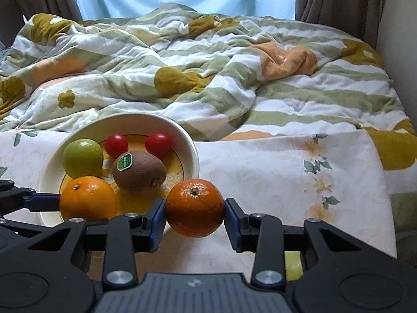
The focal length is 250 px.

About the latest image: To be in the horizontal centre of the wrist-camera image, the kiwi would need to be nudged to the right.
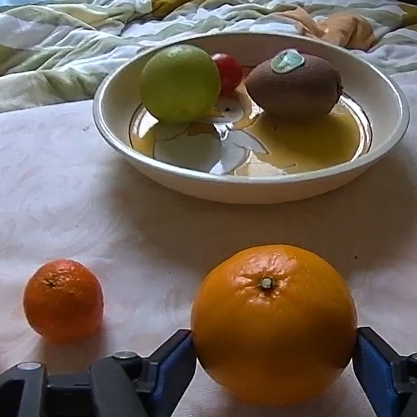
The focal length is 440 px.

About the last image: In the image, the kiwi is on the right.
